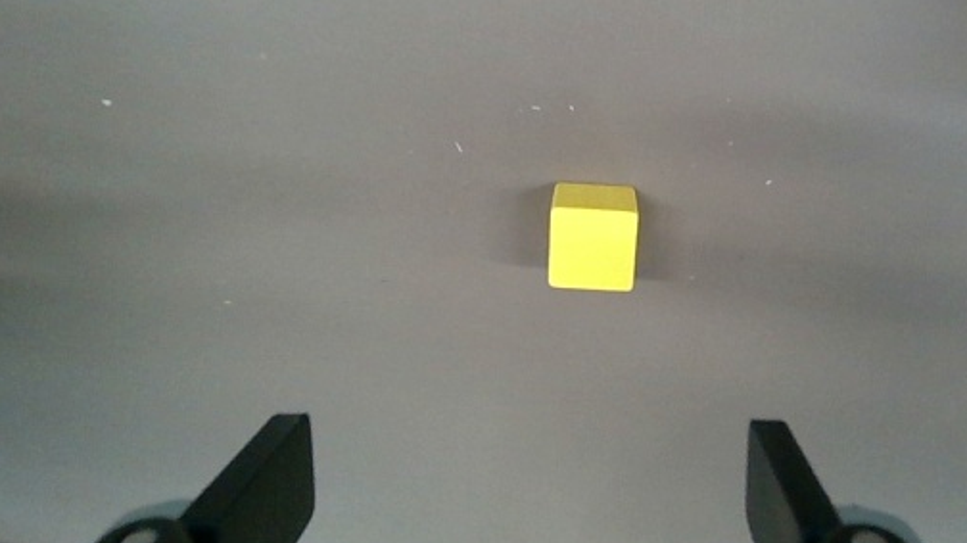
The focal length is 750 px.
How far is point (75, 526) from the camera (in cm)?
55.0
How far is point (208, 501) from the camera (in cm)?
11.7
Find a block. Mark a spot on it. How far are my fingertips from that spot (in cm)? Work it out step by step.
Where the fingertips would meet: at (537, 438), depth ≈ 16.4 cm
Block: at (591, 238), depth ≈ 42.6 cm
Ahead = object depth − fingertip depth = 42.6 − 16.4 = 26.2 cm
Right of the fingertips ≈ 1.4 cm
Down from the fingertips ≈ -1.9 cm
Straight-line distance = √(ahead² + right² + down²) = √(26.2² + 1.4² + (-1.9)²) = 26.3 cm
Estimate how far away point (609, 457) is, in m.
0.525
